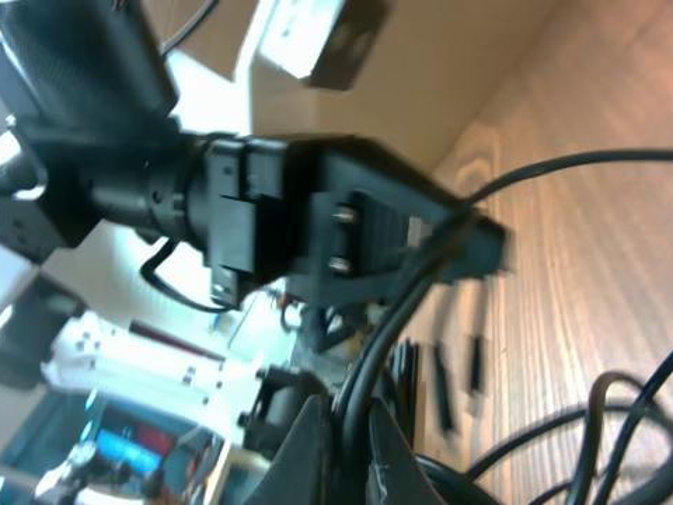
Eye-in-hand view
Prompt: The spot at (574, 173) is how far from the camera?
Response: 41.5 cm

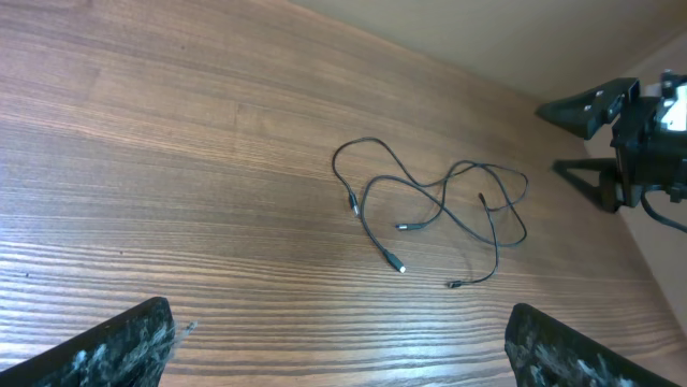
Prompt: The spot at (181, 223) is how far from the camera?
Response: 37.2 cm

